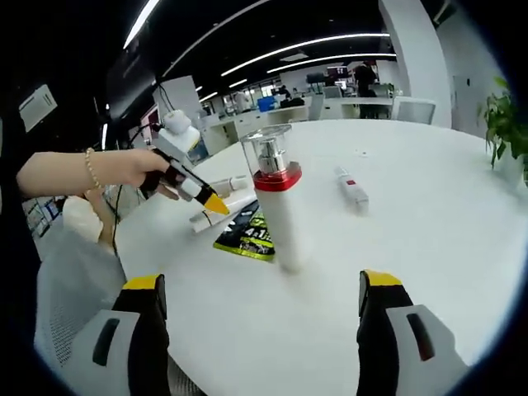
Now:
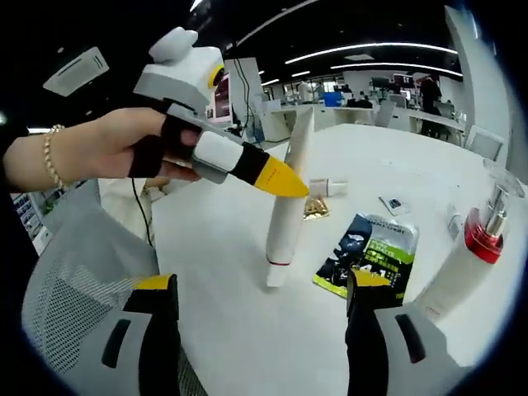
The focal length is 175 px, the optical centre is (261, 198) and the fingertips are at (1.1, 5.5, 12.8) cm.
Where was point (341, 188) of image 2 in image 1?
[242, 181]
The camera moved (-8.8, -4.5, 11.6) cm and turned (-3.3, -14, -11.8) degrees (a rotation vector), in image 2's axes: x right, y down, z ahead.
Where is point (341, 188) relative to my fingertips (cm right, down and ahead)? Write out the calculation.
Match in image 1: (242, 181)
Lens distortion: too large to triangulate
Depth ≈ 31.8 cm
Right of the camera ≈ 15.6 cm
Down from the camera ≈ -2.0 cm
Offset = (right, down, depth) - fingertips = (15.6, -2.0, 31.8) - (1.1, 5.5, 12.8) = (14.5, -7.5, 19.0) cm
Between the fingers? no
